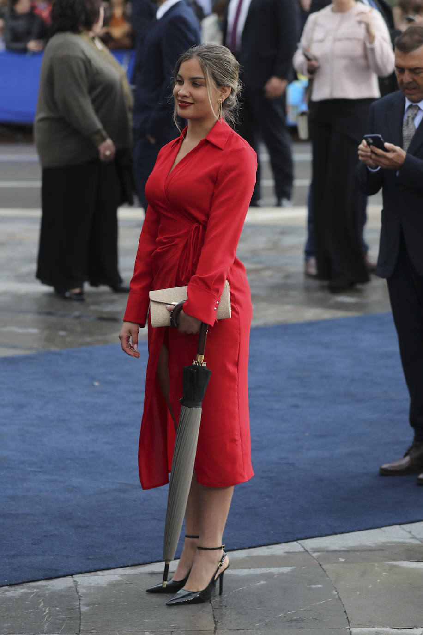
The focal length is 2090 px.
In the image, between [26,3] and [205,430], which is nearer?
[205,430]

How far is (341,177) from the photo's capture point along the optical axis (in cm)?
1637

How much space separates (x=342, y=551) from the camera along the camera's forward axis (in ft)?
26.2

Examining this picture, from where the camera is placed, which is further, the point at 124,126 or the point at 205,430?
the point at 124,126

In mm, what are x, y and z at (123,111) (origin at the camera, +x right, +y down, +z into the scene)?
(-669, -1565, 15906)

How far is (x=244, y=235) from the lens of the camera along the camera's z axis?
2197 centimetres

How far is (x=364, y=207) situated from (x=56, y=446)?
762cm

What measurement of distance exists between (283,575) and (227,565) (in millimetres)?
329

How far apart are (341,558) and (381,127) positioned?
2.46 m

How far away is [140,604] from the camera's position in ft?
23.1

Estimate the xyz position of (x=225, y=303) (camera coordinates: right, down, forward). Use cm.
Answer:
(5, -4, 683)

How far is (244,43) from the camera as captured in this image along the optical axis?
22.8 metres

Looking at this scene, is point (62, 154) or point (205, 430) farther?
point (62, 154)

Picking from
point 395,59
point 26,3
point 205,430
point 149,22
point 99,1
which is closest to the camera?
point 205,430

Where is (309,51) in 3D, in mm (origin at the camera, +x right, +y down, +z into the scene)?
(759, -2052, 16172)

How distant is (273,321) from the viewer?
604 inches

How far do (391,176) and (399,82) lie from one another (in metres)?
0.57

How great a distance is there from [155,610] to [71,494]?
80.6 inches

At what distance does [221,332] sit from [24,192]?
20.9m

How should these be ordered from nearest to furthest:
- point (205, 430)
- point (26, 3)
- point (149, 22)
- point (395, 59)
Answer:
point (205, 430) → point (395, 59) → point (149, 22) → point (26, 3)

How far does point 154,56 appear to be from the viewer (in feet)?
52.7

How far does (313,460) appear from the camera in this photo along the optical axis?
32.6 ft

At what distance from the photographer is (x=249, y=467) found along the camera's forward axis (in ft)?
23.6
